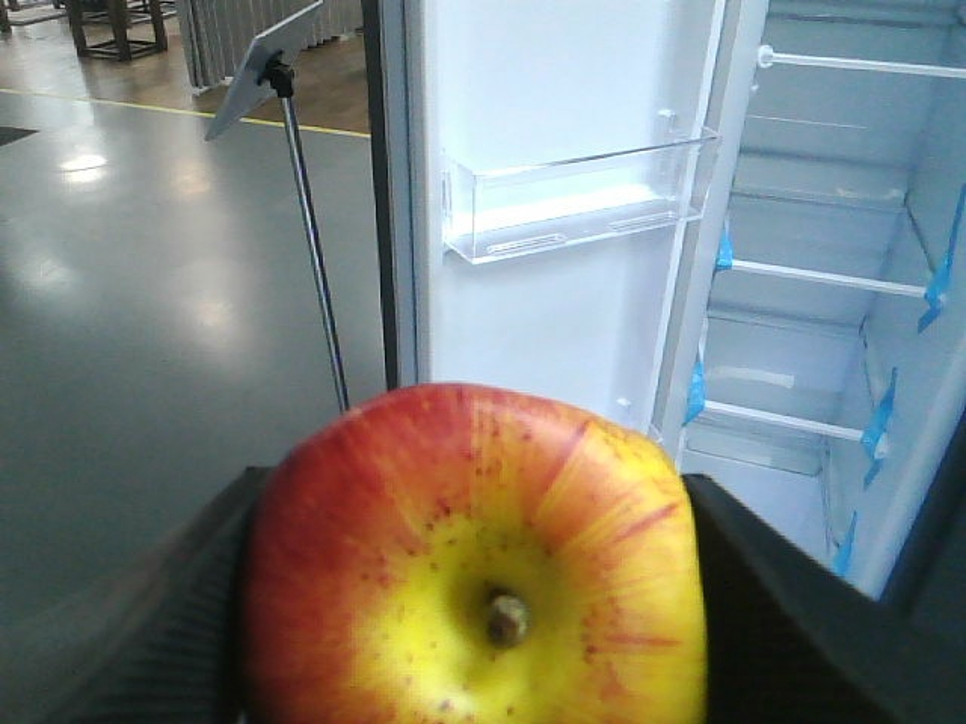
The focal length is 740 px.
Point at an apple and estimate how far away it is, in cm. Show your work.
Pixel: (474, 554)
Edge pixels: (248, 553), (695, 553)
Size in the image = 695 - 248 = 447 px
Real size ≈ 5.7 cm
Depth = focal length * real size / size in the image = 740 * 5.7 / 447 = 9.4 cm
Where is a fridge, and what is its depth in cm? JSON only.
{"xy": [672, 217], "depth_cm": 77.9}
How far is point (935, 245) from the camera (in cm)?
109.9
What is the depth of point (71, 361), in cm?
245.4
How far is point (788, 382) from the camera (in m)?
1.528
